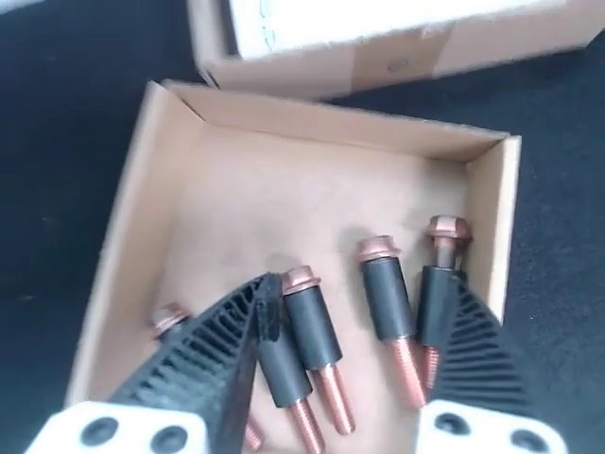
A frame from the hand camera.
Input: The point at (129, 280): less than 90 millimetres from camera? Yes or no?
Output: No
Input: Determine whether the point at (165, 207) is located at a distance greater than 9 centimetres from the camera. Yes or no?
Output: Yes
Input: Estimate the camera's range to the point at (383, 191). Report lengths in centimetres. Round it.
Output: The camera is 21 centimetres from the point at (383, 191).
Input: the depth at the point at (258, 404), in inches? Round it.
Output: About 8 inches from the camera.
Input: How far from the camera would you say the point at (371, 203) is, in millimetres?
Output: Somewhere near 206 millimetres.
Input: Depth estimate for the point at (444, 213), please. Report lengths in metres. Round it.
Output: 0.20 metres or so.
